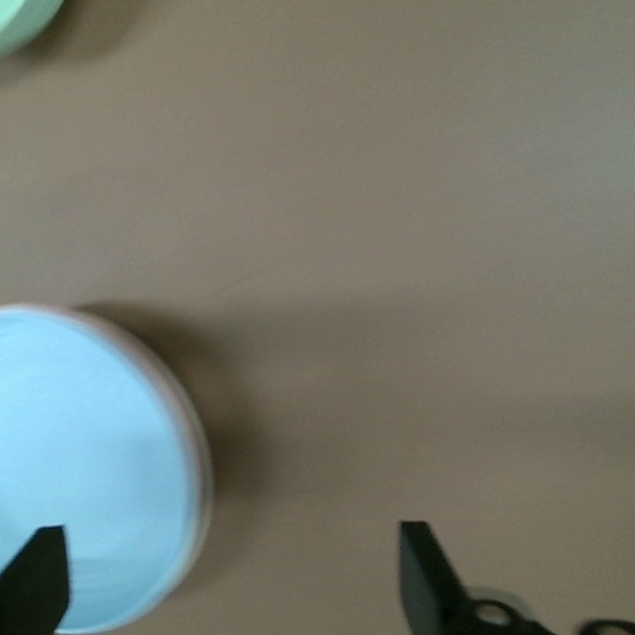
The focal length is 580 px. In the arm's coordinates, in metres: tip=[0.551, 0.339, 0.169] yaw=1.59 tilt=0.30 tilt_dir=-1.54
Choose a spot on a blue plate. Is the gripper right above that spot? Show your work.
Blue plate: at (38, 465)
Spot straight below the gripper: (338, 397)
Gap right in the picture ≈ -0.176 m
Gap up in the picture ≈ -0.044 m
Picture right, in the arm's axes = (cos(yaw), sin(yaw)) = (cos(1.59), sin(1.59)) = (-0.019, 1.000)
Picture up, in the arm's axes = (-sin(yaw), cos(yaw)) = (-1.000, -0.019)
Move = gap right × picture right + gap up × picture up = -0.176 × (-0.019, 1.000) + (-0.044) × (-1.000, -0.019) = (0.047, -0.175) m
Target = tip + move = (0.551, 0.339) + (0.047, -0.175) = (0.598, 0.164) m
Length of the move = √(0.047² + (-0.175)²) = 0.181 m
Lined up (within 0.02 m)? 0.181 ≥ 0.02, so no
